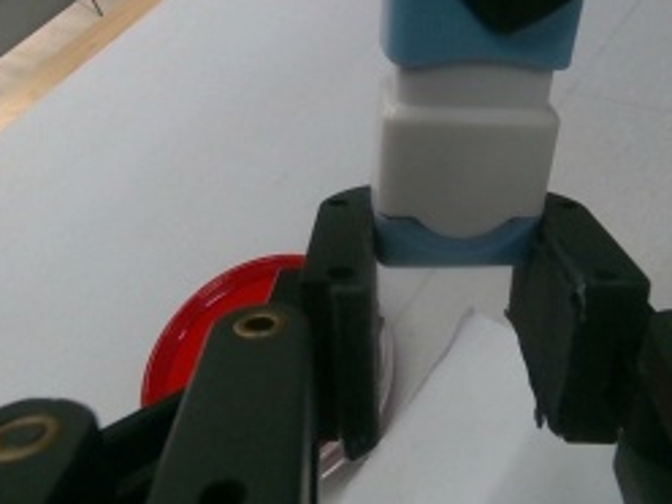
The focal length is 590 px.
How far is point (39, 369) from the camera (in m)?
0.216
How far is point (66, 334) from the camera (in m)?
0.222
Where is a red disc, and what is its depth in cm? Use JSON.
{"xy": [239, 288], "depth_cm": 19.2}
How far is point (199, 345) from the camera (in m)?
0.185
